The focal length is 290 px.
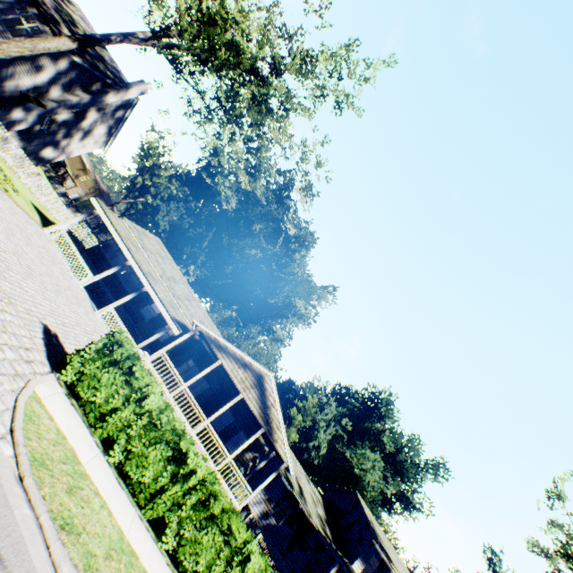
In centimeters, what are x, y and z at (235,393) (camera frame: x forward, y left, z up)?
(2205, 396, -823)

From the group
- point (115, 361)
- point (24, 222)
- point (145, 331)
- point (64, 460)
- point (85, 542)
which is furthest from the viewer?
point (145, 331)

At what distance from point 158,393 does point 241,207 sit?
1824 inches

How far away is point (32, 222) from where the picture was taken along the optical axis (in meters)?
15.7

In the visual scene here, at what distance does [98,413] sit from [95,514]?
2508 millimetres

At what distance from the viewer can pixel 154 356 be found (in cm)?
1705

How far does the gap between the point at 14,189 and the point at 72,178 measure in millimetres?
54264

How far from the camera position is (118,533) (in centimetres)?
566

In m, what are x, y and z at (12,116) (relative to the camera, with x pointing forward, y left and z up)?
(21.58, 20.67, 12.78)

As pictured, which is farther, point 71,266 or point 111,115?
point 111,115

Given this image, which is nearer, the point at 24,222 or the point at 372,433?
the point at 24,222

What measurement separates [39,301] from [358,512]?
33.5 m

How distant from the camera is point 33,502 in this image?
419 centimetres

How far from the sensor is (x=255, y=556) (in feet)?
25.0

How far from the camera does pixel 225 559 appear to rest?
7422mm

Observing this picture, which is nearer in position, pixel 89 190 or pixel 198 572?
pixel 198 572

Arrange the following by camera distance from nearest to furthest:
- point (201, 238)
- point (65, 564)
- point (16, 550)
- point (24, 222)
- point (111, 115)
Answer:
1. point (16, 550)
2. point (65, 564)
3. point (24, 222)
4. point (111, 115)
5. point (201, 238)

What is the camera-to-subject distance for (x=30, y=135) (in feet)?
79.4

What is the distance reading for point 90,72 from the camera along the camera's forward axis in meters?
22.6

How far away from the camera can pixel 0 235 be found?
9734 mm

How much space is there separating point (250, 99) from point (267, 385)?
2001 cm

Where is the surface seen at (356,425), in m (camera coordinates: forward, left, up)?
(49.59, -12.17, -24.10)

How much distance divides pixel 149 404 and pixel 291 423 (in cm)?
3772
